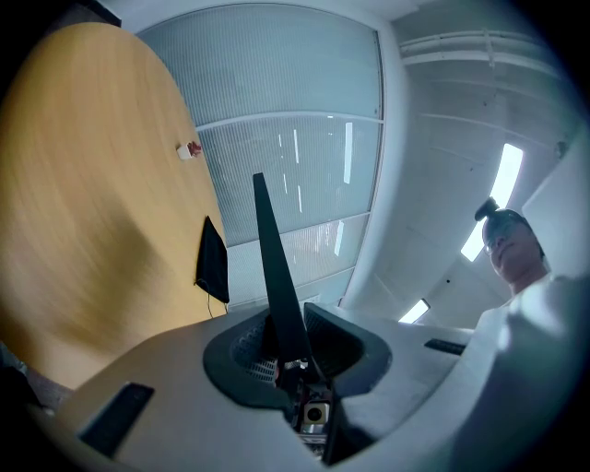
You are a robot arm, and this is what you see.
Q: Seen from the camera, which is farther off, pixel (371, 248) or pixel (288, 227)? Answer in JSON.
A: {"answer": "pixel (371, 248)"}
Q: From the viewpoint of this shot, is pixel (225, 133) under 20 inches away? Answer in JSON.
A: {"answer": false}
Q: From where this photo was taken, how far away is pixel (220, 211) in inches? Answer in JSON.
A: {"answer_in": 47.0}
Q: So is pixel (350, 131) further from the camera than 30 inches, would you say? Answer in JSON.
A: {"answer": true}
